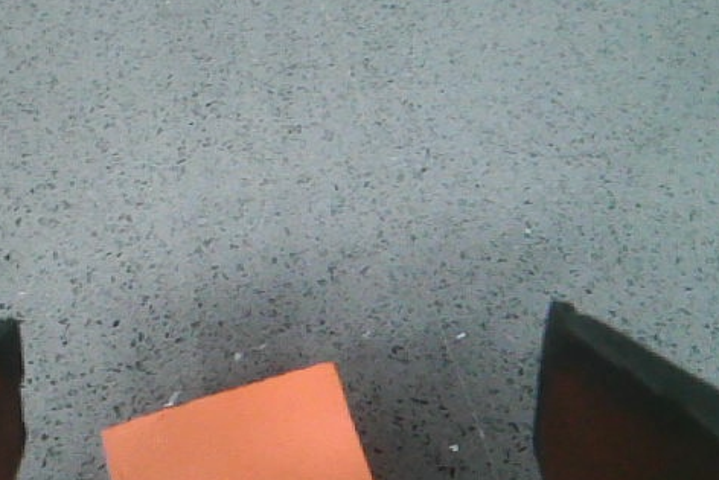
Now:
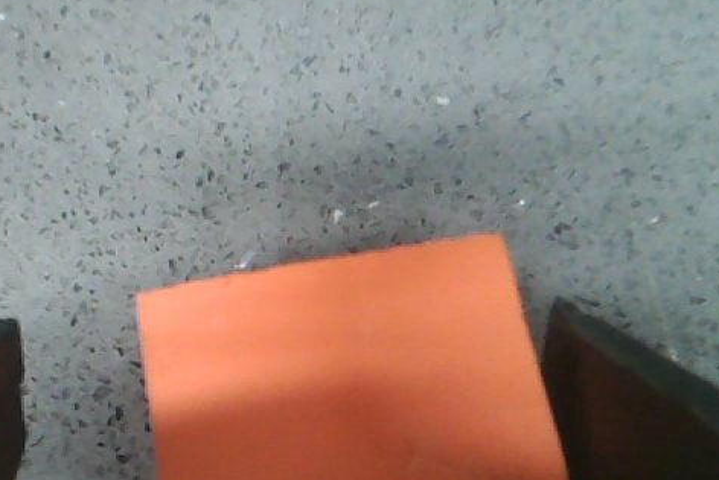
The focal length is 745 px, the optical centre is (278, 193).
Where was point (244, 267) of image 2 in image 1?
[171, 404]
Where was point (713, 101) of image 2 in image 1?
[491, 246]
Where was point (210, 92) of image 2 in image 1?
[136, 273]
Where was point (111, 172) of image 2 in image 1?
[64, 343]
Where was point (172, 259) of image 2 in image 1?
[117, 405]
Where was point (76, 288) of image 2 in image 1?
[44, 437]
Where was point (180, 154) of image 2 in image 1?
[116, 323]
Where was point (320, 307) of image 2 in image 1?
[224, 427]
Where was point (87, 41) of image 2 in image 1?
[38, 244]
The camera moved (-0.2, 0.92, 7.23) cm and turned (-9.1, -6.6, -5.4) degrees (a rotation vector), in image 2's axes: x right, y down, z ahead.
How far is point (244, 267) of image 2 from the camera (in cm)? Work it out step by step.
In image 1: (171, 404)
Lens distortion: small
With the camera's turn undone = (171, 404) rotated by (9.1, 6.6, 5.4) degrees = (246, 273)
Shift in y = 273 - 267 = 6 px, too small to triangulate
Depth ~ 17.9 cm
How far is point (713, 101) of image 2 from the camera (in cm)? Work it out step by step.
In image 1: (491, 246)
Lens distortion: small
With the camera's turn undone = (491, 246) rotated by (9.1, 6.6, 5.4) degrees = (587, 152)
Shift in x = 587 - 713 = -126 px
Pixels from centre = 587 - 278 = 309 px
Depth = (focal length * move right - pixels from centre * move ahead) / shift = (745 * (-0.2) - 309 * 7.23) / (-126) = (-149 - 2234.07) / (-126) = -2383.07 / (-126) = 18.9 cm
